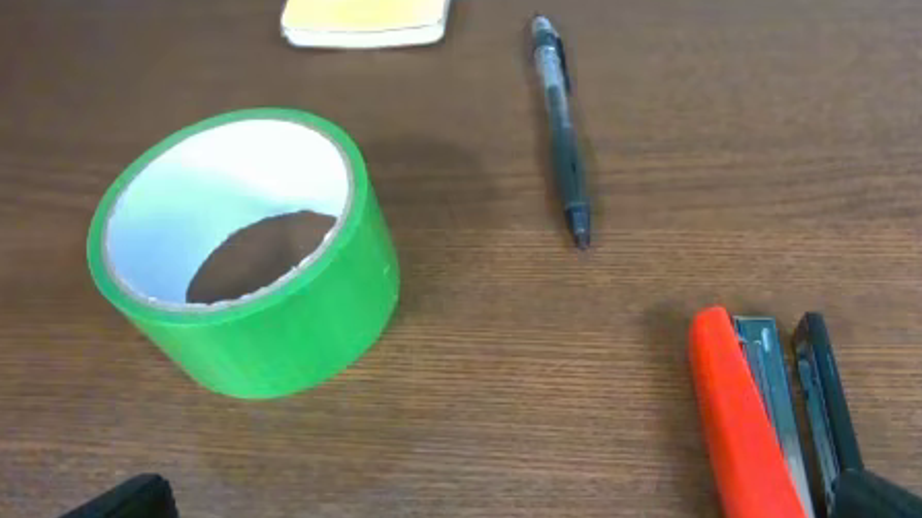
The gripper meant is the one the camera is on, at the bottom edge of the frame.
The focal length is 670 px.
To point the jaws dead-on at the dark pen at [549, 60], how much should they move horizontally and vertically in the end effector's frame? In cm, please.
Move the gripper 1.7 centimeters right and 2.4 centimeters up.
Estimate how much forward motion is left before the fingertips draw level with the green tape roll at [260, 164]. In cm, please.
It's 16.7 centimeters.
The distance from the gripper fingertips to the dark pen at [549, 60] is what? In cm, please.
I estimate 24.9 centimeters.
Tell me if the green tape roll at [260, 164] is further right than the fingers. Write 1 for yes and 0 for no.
0
